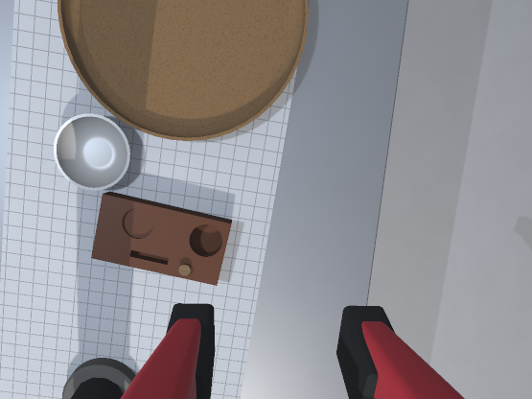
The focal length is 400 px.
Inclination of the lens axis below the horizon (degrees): 82
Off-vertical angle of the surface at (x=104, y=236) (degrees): 90
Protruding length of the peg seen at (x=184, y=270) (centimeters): 0.6
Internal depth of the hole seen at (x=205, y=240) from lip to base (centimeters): 2.1
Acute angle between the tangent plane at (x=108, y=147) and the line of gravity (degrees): 90
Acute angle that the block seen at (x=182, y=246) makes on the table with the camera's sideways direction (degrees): 14
